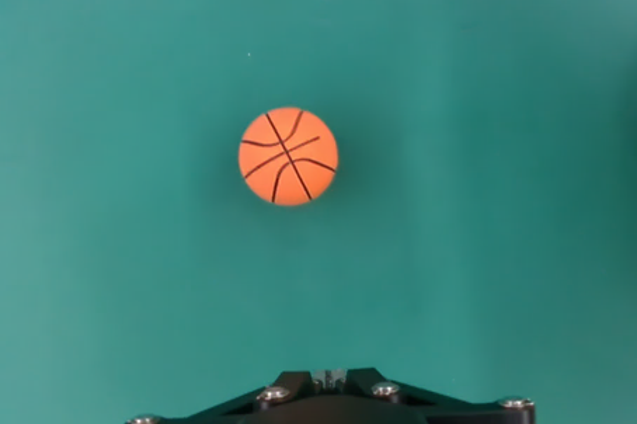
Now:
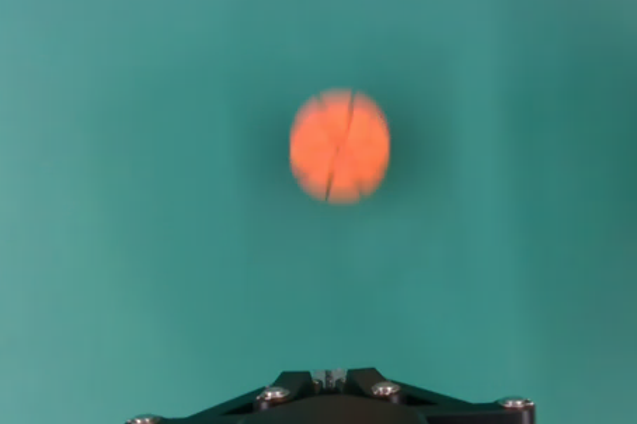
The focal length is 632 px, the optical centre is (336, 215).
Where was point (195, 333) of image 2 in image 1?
[138, 341]
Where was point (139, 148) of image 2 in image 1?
[89, 153]
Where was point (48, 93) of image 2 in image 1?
[1, 97]
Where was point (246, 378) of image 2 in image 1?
[188, 388]
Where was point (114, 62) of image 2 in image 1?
[68, 69]
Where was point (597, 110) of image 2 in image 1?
[538, 126]
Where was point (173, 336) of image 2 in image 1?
[115, 343]
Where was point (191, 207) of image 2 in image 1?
[139, 212]
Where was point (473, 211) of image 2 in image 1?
[419, 222]
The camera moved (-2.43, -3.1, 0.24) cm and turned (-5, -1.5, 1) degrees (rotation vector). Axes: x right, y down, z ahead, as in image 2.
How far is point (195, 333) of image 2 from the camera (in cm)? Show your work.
Match in image 1: (138, 341)
Lens distortion: small
Corrected for the turn = (138, 341) rotated by (5, 1.5, -1) degrees = (160, 287)
Shift in y = 287 - 333 = -46 px
Pixels from centre = 287 - 215 = 72 px
Depth = (focal length * move down - pixels from centre * move ahead) / shift = (632 * (-3.1) - 72 * 0.24) / (-46) = (-1959.2 - 17.28) / (-46) = -1976.48 / (-46) = 43.0 cm
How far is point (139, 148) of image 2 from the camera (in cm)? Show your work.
Match in image 1: (89, 153)
Lens distortion: small
Corrected for the turn = (89, 153) rotated by (5, 1.5, -1) degrees = (104, 102)
Shift in y = 102 - 148 = -46 px
Pixels from centre = 102 - 215 = -113 px
Depth = (focal length * move down - pixels from centre * move ahead) / shift = (632 * (-3.1) - (-113) * 0.24) / (-46) = (-1959.2 - (-27.12)) / (-46) = -1932.08 / (-46) = 42.0 cm
